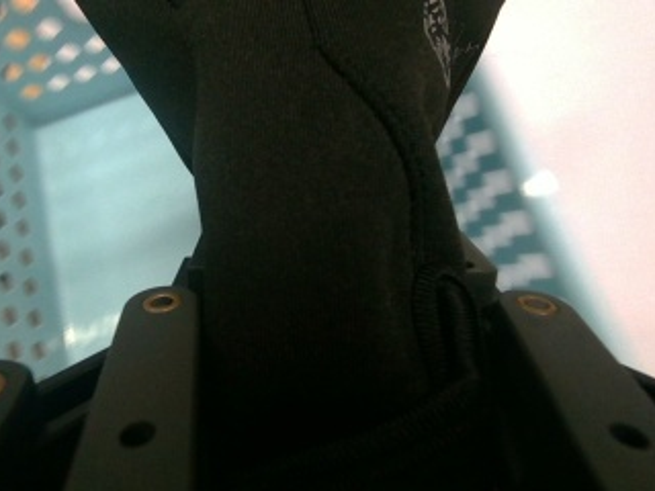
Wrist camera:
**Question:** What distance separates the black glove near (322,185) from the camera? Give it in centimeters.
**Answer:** 7.5 centimeters

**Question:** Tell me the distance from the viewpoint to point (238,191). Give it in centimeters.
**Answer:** 7.6 centimeters

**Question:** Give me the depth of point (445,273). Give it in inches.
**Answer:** 3.2 inches

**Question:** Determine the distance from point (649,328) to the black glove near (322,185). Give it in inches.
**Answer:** 7.9 inches

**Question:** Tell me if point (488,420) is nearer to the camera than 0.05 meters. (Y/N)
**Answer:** N

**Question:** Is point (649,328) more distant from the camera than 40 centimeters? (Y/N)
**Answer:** N

